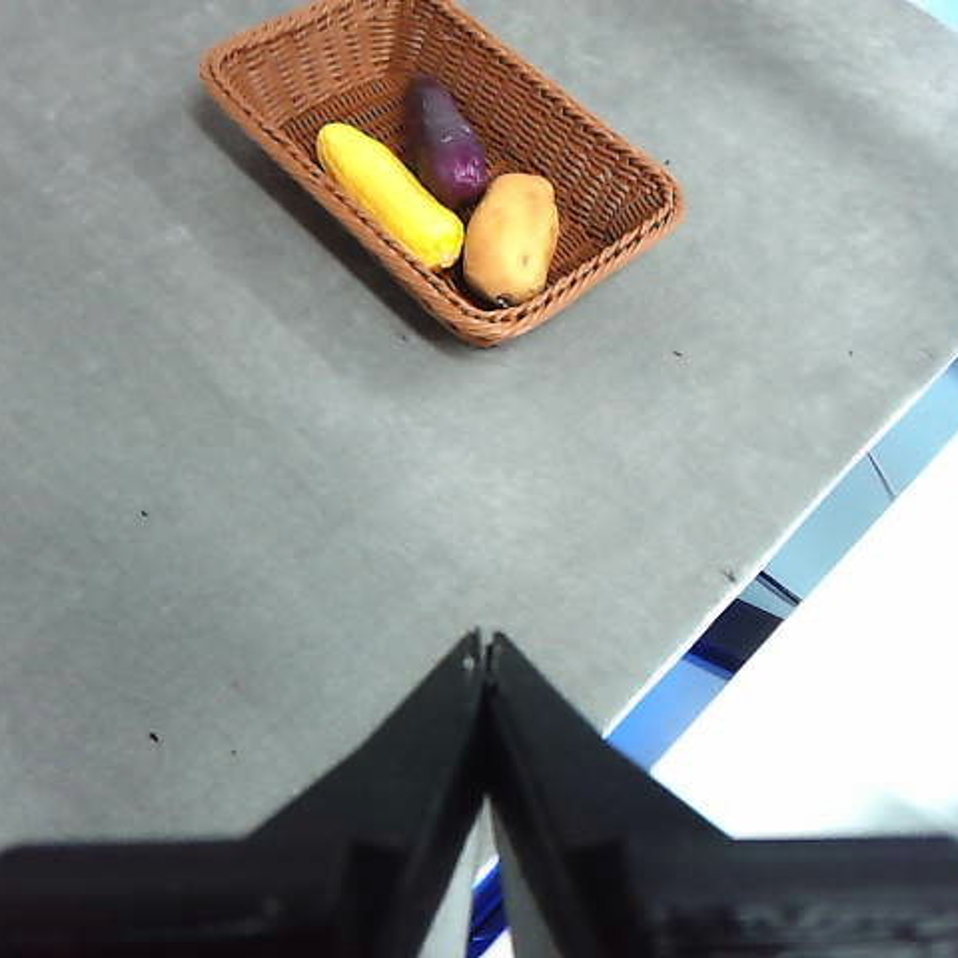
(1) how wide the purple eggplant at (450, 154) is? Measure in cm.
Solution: 4 cm.
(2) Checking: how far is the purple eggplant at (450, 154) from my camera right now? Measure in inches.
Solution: 24 in.
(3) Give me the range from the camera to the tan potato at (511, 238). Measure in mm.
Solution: 555 mm.
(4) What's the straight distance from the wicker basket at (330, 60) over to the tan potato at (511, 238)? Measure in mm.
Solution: 206 mm.
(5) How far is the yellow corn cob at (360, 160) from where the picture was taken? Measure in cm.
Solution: 58 cm.
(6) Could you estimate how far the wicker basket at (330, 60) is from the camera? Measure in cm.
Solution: 63 cm.
